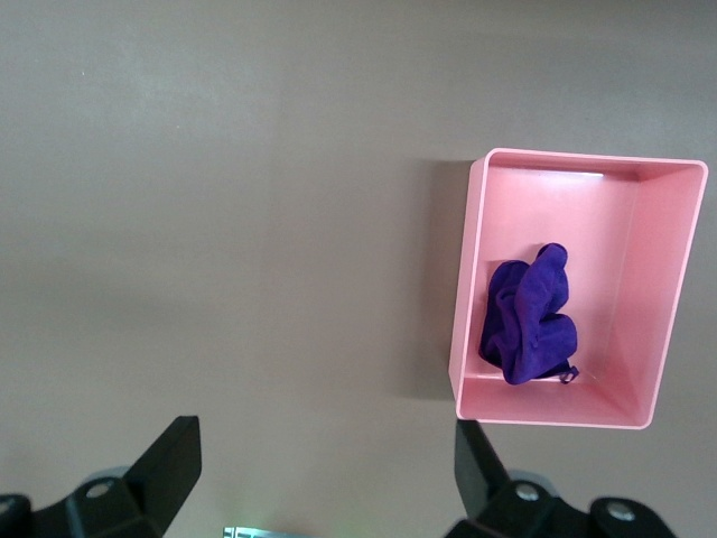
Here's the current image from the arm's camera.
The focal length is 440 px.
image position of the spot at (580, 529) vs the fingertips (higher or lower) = lower
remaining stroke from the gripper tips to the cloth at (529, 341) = 35.4 centimetres
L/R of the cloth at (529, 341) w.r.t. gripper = right
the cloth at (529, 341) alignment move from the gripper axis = right by 21.8 centimetres, then down by 6.8 centimetres
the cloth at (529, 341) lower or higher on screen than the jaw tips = higher
